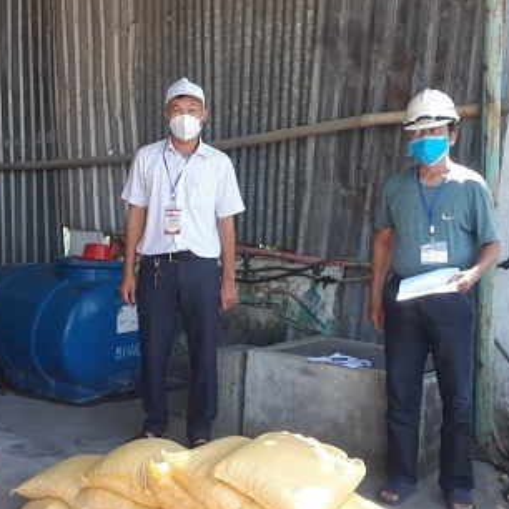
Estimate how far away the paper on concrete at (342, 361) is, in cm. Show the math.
Opposite edges: (307, 356), (370, 366)
True size ≈ 32.4 cm
Size in pixels = √((370 - 307)² + (366 - 356)²) = 64 px
Focal length ≈ 910 px
Depth = focal length · true size / size in pixels = 910 · 32.4 / 64 = 460.7 cm
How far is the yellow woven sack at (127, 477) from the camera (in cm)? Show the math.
Opposite edges: (82, 480), (158, 505)
True size ≈ 30.6 cm
Size in pixels = √((158 - 82)² + (505 - 480)²) = 80 px
Depth = focal length · true size / size in pixels = 910 · 30.6 / 80 = 348.1 cm
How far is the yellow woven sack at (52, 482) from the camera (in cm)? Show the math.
Opposite edges: (25, 499), (102, 455)
True size ≈ 36.2 cm
Size in pixels = √((102 - 25)² + (499 - 455)²) = 89 px
Depth = focal length · true size / size in pixels = 910 · 36.2 / 89 = 370.1 cm
